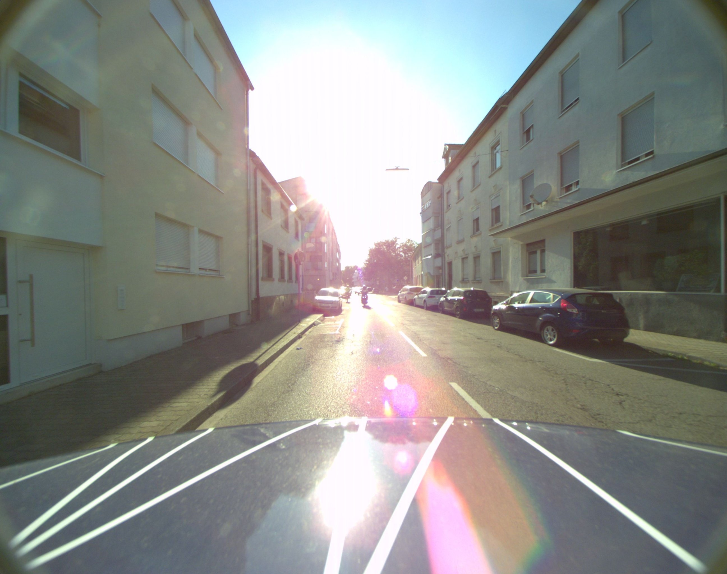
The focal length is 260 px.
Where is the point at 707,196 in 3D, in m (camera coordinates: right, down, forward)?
(8.13, -2.21, 6.05)

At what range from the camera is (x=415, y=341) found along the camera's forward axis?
8138 mm

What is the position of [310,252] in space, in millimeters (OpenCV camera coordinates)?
(-8070, -5457, 37802)

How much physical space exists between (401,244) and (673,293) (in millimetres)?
73309

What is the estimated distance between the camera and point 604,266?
9.08 metres

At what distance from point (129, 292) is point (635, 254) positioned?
17347mm

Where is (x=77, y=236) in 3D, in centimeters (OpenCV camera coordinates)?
(-456, -85, 406)

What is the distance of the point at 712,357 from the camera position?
5757 millimetres

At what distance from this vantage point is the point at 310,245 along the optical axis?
3710 centimetres

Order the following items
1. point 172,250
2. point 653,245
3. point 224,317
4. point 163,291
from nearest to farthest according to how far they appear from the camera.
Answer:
point 163,291 < point 172,250 < point 224,317 < point 653,245

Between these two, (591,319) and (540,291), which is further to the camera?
(540,291)

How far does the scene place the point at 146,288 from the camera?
5339 millimetres

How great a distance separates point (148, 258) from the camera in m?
5.38

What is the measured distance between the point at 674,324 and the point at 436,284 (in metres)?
20.9

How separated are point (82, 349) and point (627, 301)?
44.1 feet

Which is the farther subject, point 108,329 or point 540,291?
point 540,291

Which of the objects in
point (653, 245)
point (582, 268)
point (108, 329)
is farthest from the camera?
point (653, 245)

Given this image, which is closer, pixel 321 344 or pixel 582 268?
pixel 321 344

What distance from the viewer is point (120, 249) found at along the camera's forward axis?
15.6 feet

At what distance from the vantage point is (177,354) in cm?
618

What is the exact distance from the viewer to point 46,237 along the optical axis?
3656 millimetres

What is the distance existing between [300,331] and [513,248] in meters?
11.6

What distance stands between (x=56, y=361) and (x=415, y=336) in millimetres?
8255
